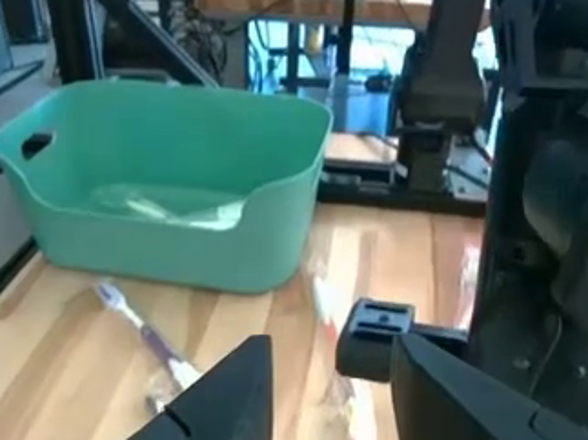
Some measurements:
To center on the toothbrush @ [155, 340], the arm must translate left.
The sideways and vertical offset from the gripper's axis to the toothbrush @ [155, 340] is 11.4 cm to the left and 16.3 cm down.
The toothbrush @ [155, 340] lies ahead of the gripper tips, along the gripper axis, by 31.5 cm.
